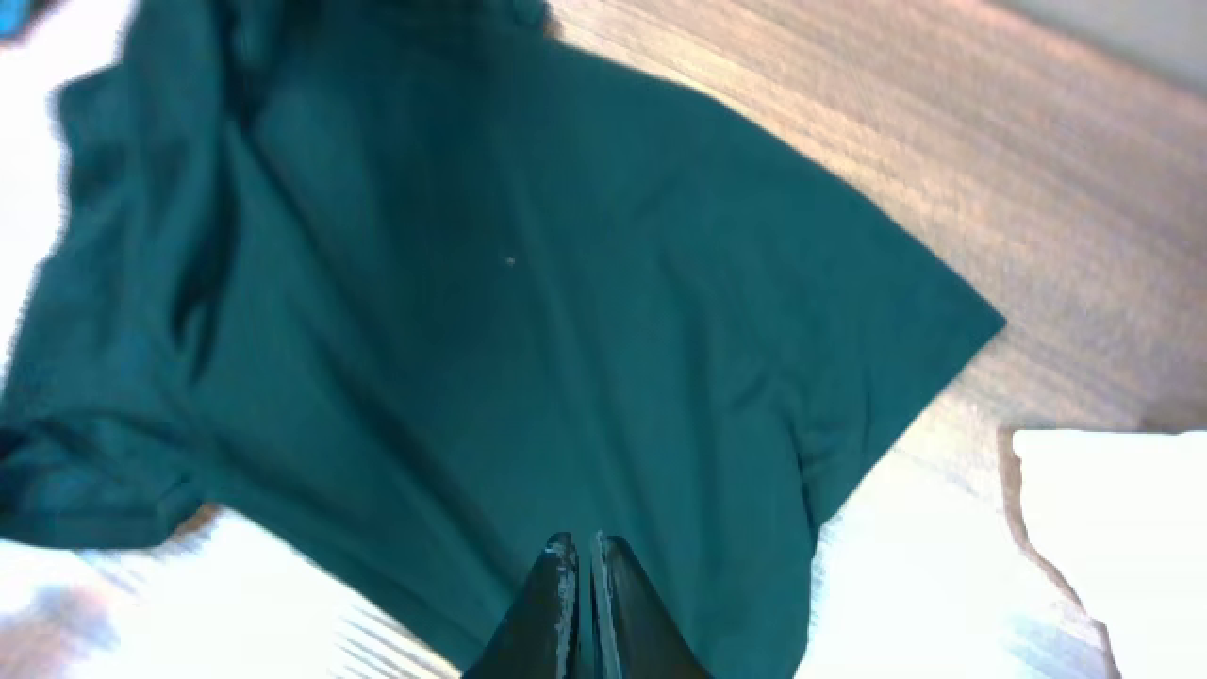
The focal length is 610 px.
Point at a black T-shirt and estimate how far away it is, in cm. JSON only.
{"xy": [510, 300], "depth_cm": 38.6}
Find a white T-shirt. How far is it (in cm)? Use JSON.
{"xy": [1132, 547], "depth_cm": 35.8}
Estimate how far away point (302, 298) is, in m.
0.376
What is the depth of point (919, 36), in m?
0.437
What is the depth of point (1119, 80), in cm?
43.5
